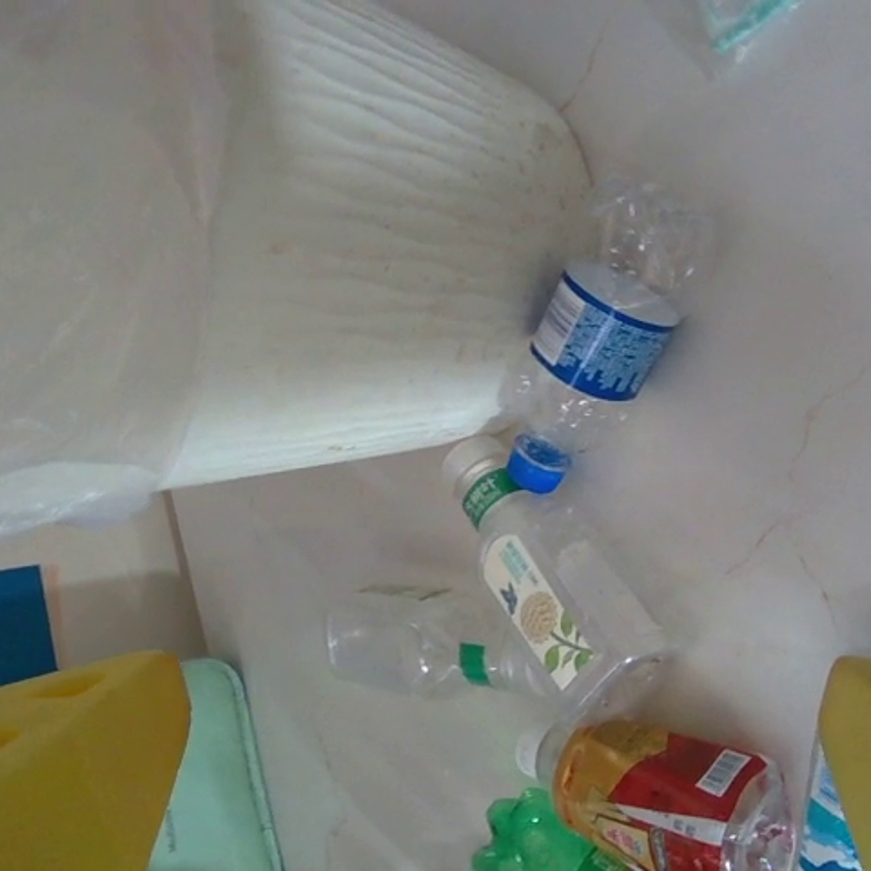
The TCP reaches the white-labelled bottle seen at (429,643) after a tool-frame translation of 42 mm left, 219 mm down and 244 mm forward.
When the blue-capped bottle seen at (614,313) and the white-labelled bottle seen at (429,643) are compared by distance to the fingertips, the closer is the blue-capped bottle.
